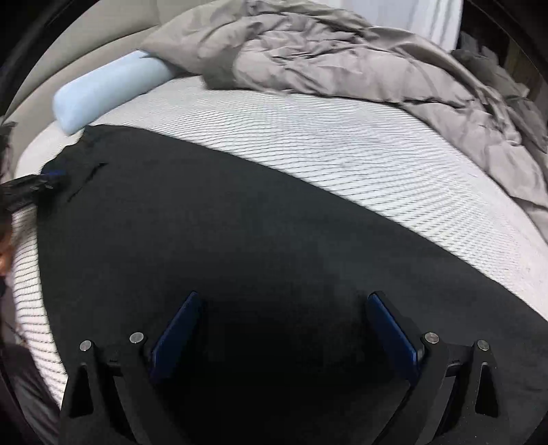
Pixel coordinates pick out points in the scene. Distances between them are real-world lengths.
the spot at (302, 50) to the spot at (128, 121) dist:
43.0 centimetres
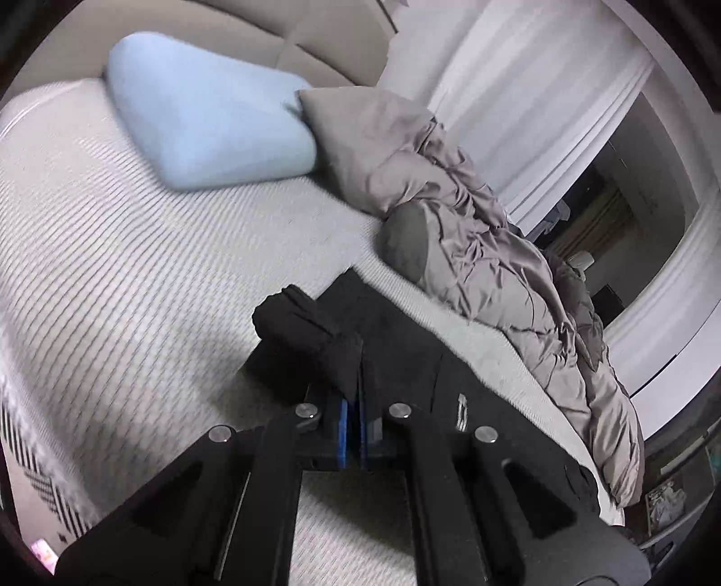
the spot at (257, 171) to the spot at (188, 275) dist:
30.2 centimetres
